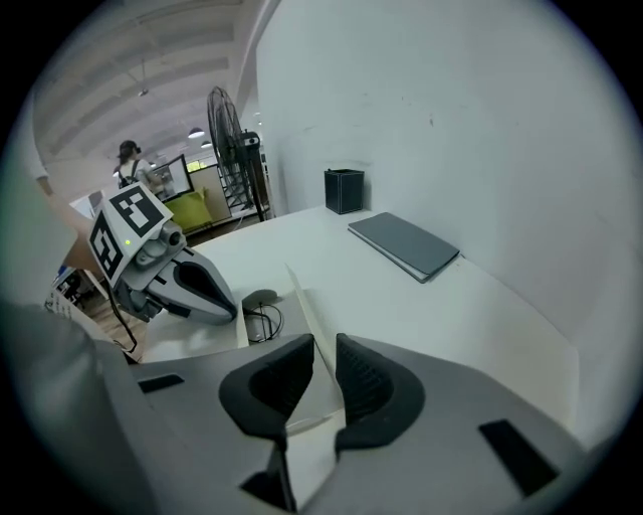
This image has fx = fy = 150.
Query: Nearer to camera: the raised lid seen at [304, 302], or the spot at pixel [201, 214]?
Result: Pretty sure it's the raised lid seen at [304, 302].
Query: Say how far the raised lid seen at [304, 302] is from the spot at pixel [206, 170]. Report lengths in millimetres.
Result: I'd say 2714 mm.
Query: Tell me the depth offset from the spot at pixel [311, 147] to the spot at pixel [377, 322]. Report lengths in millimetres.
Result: Just about -455 mm.
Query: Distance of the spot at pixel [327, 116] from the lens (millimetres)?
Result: It's roughly 470 mm from the lens.
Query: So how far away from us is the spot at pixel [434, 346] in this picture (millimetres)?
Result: About 150 mm.
